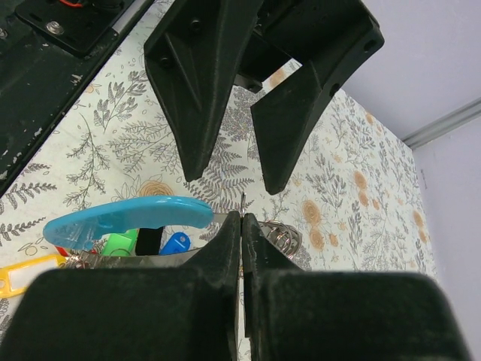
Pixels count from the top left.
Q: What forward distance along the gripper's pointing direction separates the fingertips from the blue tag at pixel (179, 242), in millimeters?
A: Still 61 mm.
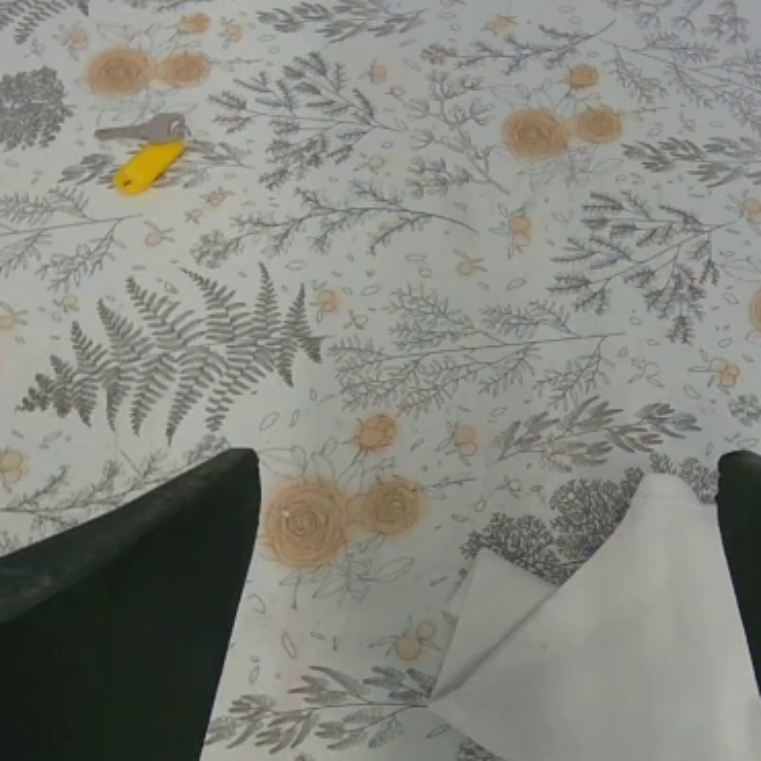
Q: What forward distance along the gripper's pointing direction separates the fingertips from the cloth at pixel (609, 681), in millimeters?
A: Still 39 mm.
